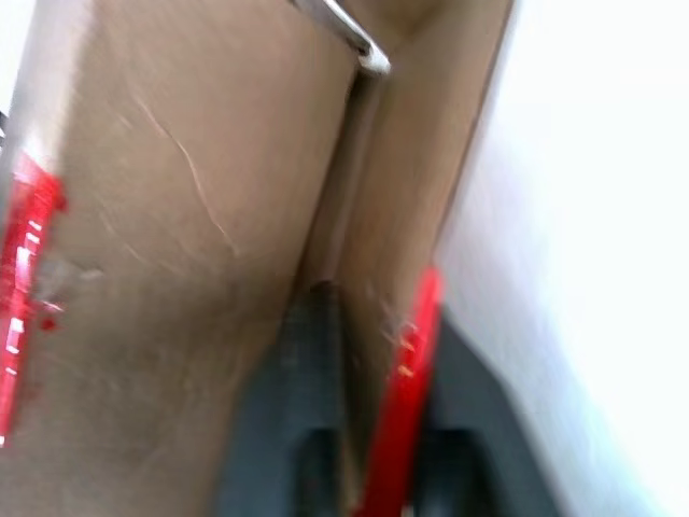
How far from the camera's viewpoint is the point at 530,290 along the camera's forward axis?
9.8 centimetres

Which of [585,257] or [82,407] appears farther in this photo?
[585,257]

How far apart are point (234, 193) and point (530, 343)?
0.073m

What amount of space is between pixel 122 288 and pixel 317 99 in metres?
0.059

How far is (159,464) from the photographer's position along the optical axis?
0.259 ft

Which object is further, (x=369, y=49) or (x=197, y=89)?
(x=369, y=49)

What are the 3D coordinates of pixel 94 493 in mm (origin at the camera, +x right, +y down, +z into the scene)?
(-42, 41, 74)

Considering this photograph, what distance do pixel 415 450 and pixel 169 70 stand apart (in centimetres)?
7.2

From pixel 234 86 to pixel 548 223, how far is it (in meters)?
0.075

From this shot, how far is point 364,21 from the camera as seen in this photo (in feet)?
0.324

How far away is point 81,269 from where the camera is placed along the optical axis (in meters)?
0.066

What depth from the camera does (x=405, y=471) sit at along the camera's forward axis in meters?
0.061

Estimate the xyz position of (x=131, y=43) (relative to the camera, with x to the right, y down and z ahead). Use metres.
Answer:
(-0.032, -0.033, 0.066)

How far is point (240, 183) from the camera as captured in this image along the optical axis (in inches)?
3.38

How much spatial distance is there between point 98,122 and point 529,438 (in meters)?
0.080

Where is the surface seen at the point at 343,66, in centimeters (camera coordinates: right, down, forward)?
(0.2, -4.7, 10.4)

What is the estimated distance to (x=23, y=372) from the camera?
0.207 ft

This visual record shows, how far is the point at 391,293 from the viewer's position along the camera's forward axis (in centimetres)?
7.1

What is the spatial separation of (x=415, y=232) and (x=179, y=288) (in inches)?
1.73

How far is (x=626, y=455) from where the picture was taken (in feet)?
0.275
